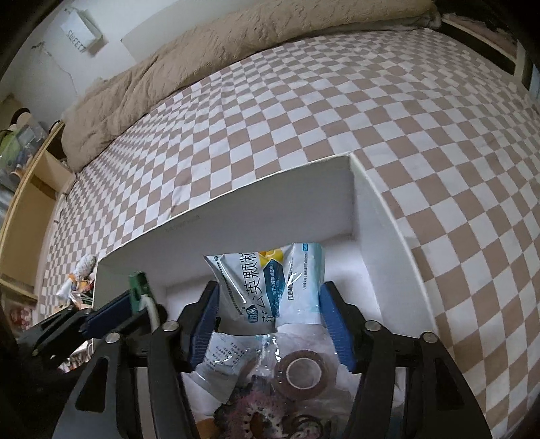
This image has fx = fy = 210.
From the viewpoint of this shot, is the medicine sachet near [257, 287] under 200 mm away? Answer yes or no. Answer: Yes
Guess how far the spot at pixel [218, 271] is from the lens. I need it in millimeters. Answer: 130 mm.
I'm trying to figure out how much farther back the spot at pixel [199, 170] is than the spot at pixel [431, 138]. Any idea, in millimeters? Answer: 126 mm, approximately.
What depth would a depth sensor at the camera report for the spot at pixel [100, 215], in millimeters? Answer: The camera is 453 mm from the spot at pixel [100, 215].
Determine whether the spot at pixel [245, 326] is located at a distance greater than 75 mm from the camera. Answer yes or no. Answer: Yes
